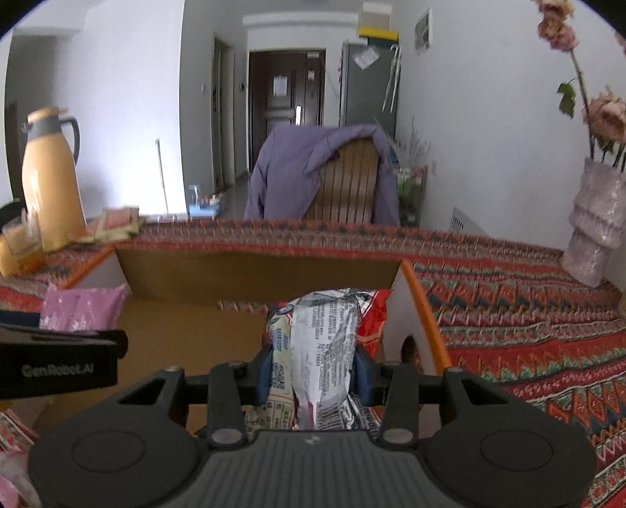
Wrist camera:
> How far is point <542, 289> from me, looking through this camera in m? A rough figure will do.
0.36 m
> Judging by depth only, is the silver bag seen at <325, 352> nearer to the viewer than point <447, 68>? (yes/no)
Yes
> Judging from the image, how far is the silver bag seen at <325, 352> from point <309, 262> in m? A rough figure will do.
0.16 m
> In this picture, how far from the camera is point <309, 262> in m? A rough figure will do.
0.28 m
